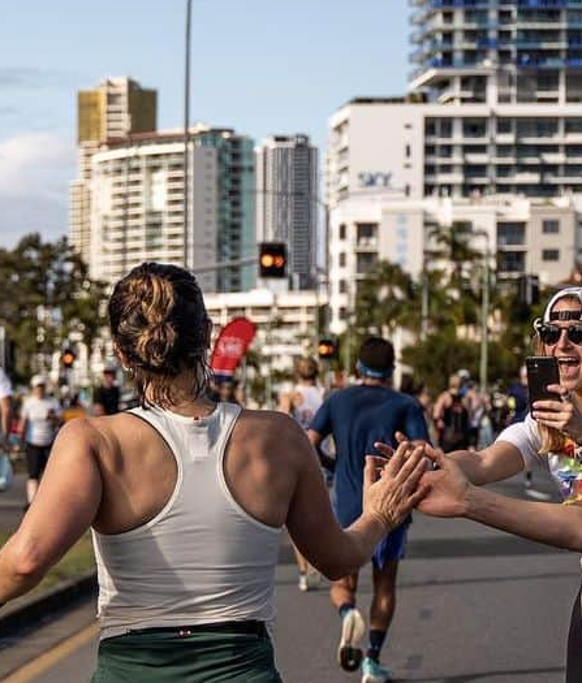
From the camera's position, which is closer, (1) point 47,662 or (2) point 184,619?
(2) point 184,619

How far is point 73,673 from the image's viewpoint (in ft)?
43.7

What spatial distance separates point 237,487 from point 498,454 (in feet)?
6.32

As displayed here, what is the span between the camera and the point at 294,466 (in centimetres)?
458

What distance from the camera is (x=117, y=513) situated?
4.43 metres

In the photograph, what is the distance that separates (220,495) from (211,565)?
146 millimetres

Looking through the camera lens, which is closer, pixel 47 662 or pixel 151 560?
pixel 151 560

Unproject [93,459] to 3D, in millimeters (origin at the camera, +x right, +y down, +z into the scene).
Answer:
(-403, 241, 4412)

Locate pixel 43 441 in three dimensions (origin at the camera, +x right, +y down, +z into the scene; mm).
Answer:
(-2980, 1203, 26037)

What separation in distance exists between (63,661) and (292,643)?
6.05ft

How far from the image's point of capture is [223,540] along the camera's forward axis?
444 cm

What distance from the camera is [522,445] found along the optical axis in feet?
21.8

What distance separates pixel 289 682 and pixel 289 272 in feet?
130

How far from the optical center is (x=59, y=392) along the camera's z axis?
53.7 meters

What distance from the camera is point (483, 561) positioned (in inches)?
896

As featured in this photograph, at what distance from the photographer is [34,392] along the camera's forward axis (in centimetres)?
2645

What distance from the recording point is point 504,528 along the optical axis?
15.8ft

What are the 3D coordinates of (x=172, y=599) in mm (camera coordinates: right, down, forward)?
(-243, 529, 4431)

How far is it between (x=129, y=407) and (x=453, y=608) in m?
13.3

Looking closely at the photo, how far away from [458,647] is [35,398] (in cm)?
1219
